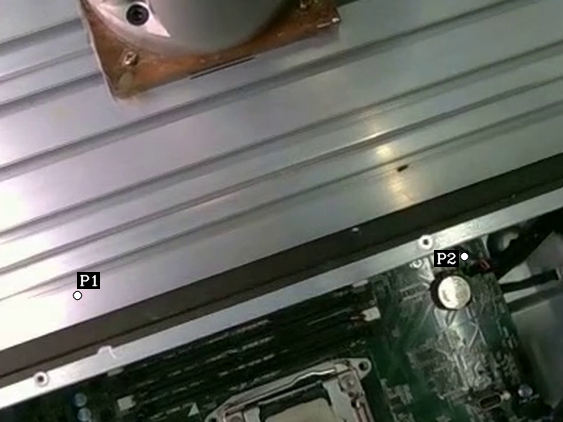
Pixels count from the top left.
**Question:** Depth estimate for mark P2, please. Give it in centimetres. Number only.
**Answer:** 35.7

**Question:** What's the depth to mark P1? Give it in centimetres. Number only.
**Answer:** 36.0

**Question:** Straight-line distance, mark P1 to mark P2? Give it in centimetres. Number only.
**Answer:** 24.4

